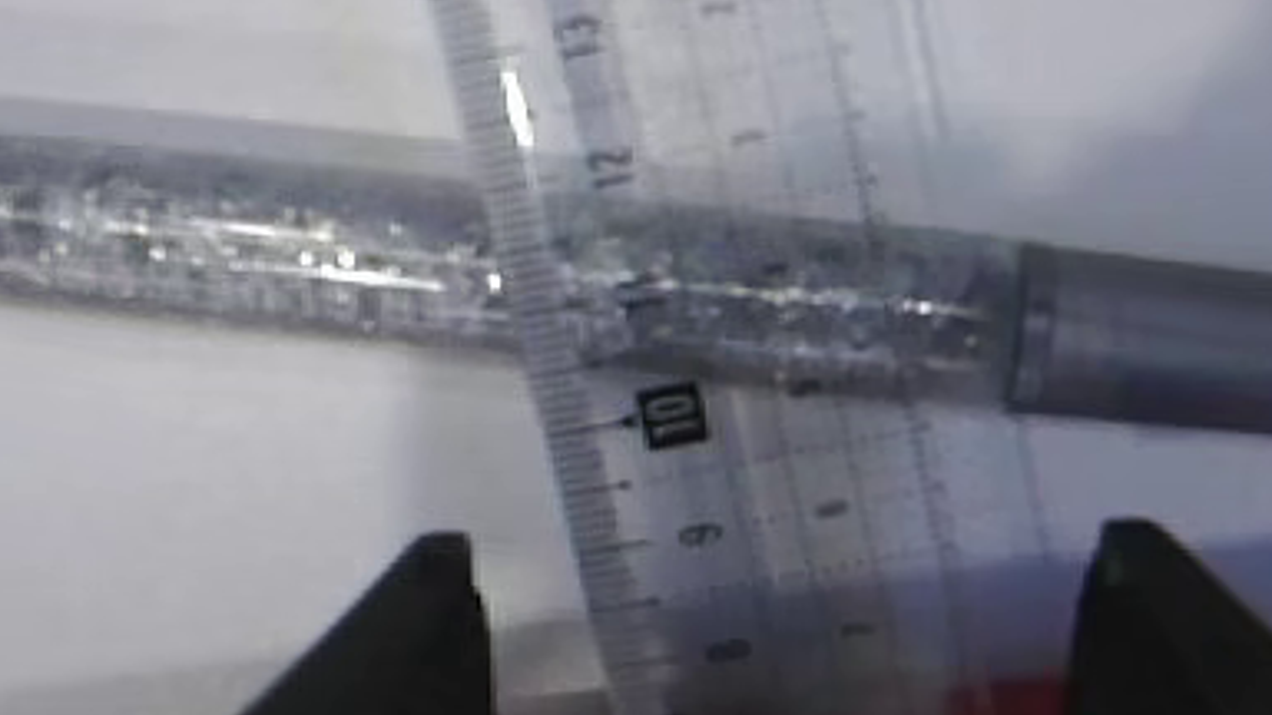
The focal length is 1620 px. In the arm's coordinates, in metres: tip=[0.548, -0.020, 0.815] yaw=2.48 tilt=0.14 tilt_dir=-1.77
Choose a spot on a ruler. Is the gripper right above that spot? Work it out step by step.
Ruler: at (697, 326)
Where the gripper would land: (774, 504)
Error right in the picture ≈ -0.006 m
Error up in the picture ≈ 0.016 m
Picture right, in the arm's axes = (cos(yaw), sin(yaw)) = (cos(2.48), sin(2.48)) = (-0.789, 0.614)
Picture up, in the arm's axes = (-sin(yaw), cos(yaw)) = (-0.614, -0.789)
Move = error right · picture right + error up · picture up = -0.006 · (-0.789, 0.614) + 0.016 · (-0.614, -0.789) = (-0.005, -0.016) m
Goal = tip + move = (0.548, -0.020) + (-0.005, -0.016) = (0.543, -0.036) m
Distance to move = √((-0.005)² + (-0.016)²) = 0.017 m
Lined up (within 0.02 m)? 0.017 < 0.02, so yes
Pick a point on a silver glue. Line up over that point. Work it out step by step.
Silver glue: at (614, 289)
Where the gripper would land: (774, 504)
Error right in the picture ≈ -0.013 m
Error up in the picture ≈ 0.018 m
Picture right, in the arm's axes = (cos(yaw), sin(yaw)) = (cos(2.48), sin(2.48)) = (-0.789, 0.614)
Picture up, in the arm's axes = (-sin(yaw), cos(yaw)) = (-0.614, -0.789)
Move = error right · picture right + error up · picture up = -0.013 · (-0.789, 0.614) + 0.018 · (-0.614, -0.789) = (-0.001, -0.022) m
Goal = tip + move = (0.548, -0.020) + (-0.001, -0.022) = (0.547, -0.042) m
Distance to move = √((-0.001)² + (-0.022)²) = 0.022 m
Lined up already (within 0.02 m)? 0.022 ≥ 0.02, so no
